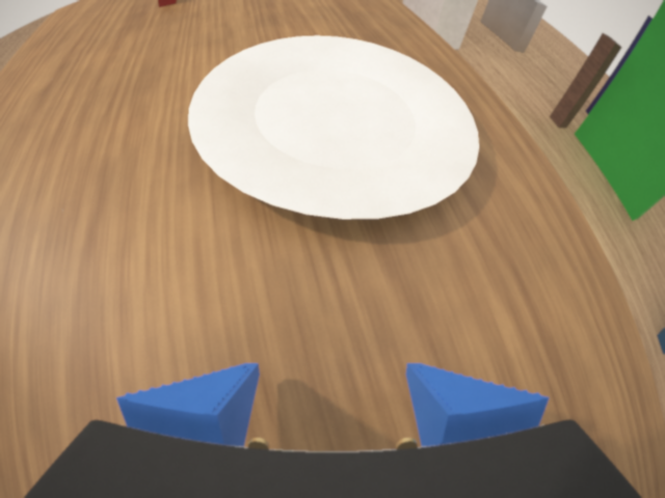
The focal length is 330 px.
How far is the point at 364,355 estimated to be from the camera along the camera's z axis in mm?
135

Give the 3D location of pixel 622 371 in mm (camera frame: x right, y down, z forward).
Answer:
(183, 78, 139)

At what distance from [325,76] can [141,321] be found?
0.672 ft

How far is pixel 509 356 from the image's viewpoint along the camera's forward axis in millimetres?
140

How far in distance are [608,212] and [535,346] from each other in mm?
2005

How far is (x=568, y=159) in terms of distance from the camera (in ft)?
5.245

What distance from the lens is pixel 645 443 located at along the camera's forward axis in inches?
4.53

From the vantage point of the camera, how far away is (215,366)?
12.5 centimetres

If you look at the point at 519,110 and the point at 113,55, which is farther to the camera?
the point at 519,110

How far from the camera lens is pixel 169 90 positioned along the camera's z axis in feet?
0.682

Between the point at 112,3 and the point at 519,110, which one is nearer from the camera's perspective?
the point at 112,3

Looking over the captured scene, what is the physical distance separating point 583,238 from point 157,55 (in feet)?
1.250

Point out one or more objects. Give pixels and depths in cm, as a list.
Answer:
- plate (334, 128): 19.4 cm

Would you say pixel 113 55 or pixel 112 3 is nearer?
pixel 113 55

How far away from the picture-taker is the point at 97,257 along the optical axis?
5.53 inches

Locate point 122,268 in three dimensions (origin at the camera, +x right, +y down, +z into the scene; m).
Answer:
(-0.105, 0.010, 0.140)

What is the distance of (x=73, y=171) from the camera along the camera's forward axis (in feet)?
0.540

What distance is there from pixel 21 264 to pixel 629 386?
0.379 metres
